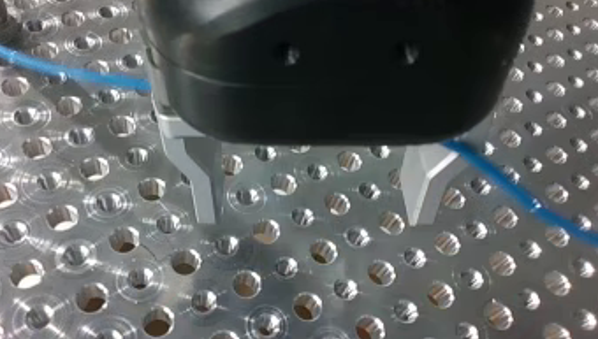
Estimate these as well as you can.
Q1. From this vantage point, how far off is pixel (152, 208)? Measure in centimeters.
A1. Approx. 17.1 centimeters.

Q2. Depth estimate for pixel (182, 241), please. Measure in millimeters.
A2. Approx. 167 millimeters.

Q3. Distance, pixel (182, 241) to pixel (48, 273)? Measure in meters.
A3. Approx. 0.039 meters.

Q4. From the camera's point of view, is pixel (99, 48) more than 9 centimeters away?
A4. Yep.

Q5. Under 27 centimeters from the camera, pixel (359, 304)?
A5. Yep.

